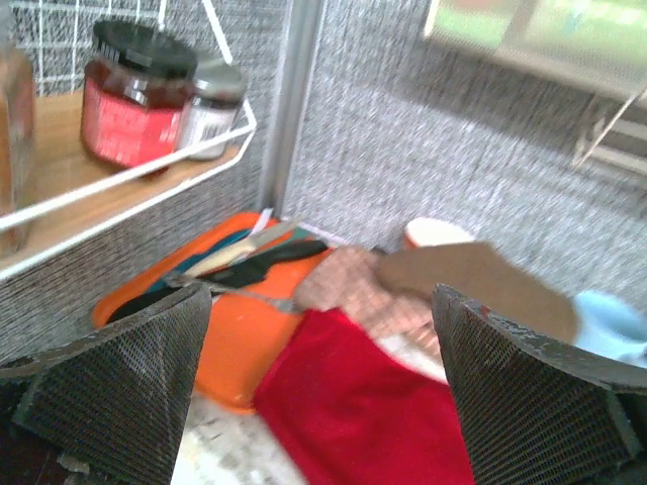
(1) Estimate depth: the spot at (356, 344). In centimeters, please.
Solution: I'd say 41.9 centimeters.
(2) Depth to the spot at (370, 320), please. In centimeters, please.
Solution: Depth: 47.2 centimeters.
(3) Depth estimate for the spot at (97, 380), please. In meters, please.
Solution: 0.077 meters, roughly.
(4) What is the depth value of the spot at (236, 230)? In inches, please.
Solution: It's about 23.4 inches away.
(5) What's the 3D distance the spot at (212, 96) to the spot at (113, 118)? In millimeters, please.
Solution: Around 75 millimeters.
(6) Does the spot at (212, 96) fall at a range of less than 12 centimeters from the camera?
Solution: No
